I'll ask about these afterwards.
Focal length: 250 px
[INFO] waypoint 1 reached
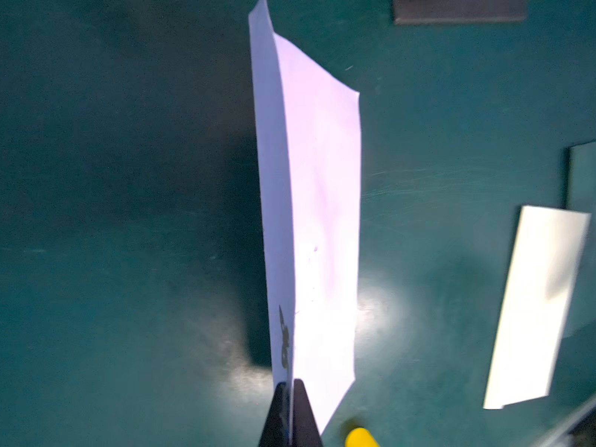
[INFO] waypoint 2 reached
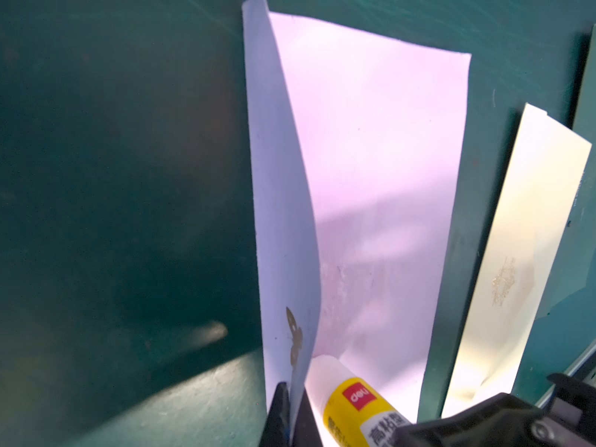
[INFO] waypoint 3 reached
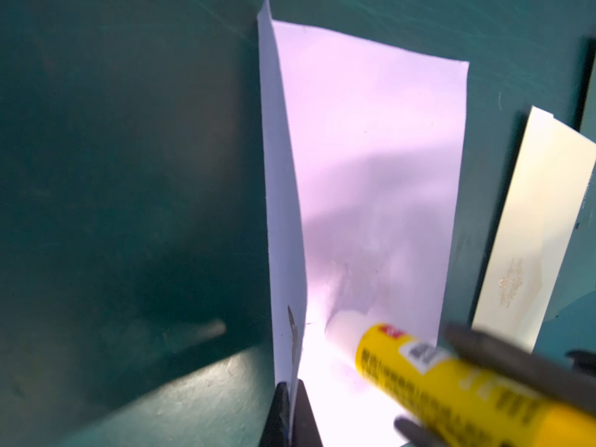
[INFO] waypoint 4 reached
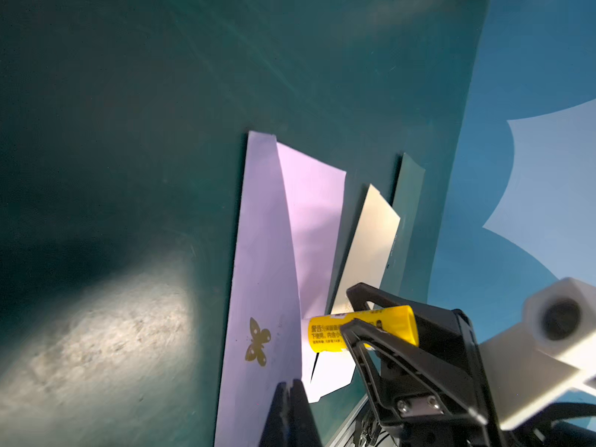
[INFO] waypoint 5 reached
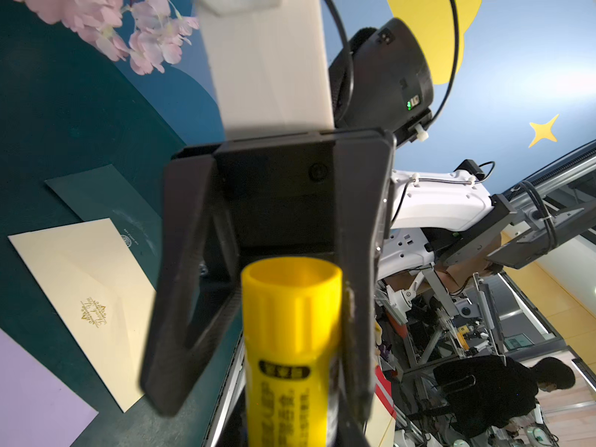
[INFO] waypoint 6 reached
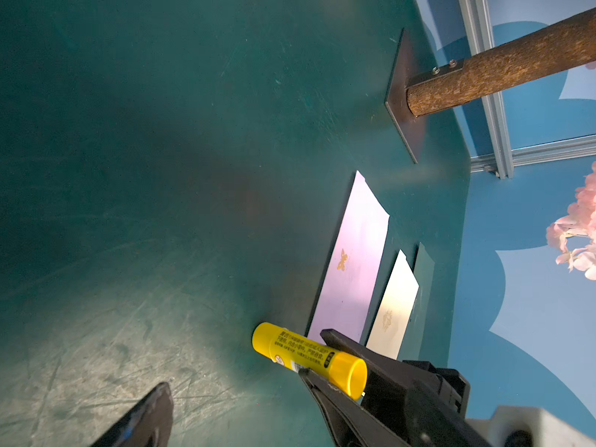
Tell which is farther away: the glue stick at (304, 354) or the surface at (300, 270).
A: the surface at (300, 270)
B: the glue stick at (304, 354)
A: the surface at (300, 270)
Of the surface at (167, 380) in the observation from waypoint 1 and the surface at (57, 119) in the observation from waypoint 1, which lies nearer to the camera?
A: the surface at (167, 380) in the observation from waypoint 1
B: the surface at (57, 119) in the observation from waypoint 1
B: the surface at (57, 119) in the observation from waypoint 1
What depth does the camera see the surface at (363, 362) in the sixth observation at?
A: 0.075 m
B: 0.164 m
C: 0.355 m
B: 0.164 m
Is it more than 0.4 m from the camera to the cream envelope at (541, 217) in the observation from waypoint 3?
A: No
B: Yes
A: No
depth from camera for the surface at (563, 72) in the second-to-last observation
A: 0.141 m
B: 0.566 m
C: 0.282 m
B: 0.566 m
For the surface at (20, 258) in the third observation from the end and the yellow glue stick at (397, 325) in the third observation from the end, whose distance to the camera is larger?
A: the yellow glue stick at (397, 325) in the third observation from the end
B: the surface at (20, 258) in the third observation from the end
A: the yellow glue stick at (397, 325) in the third observation from the end
